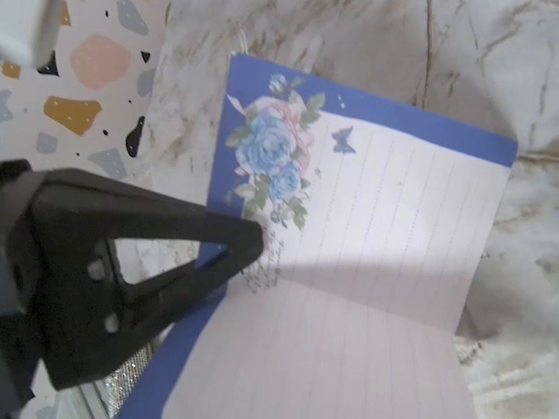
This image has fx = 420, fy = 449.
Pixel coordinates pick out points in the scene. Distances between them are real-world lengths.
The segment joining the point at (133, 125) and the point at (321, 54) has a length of 36.2 centimetres.
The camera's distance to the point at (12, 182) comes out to 16.2 centimetres.
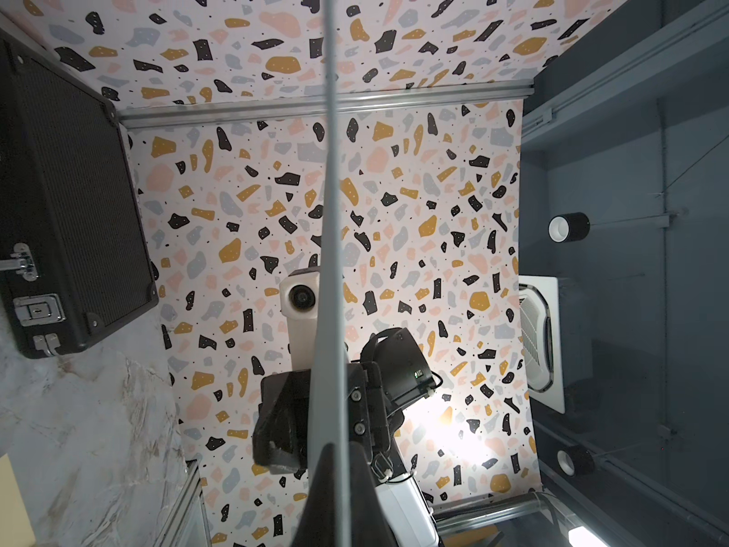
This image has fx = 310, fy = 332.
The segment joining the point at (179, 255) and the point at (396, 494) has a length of 60.5 centimetres.
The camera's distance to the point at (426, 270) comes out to 82.7 centimetres.
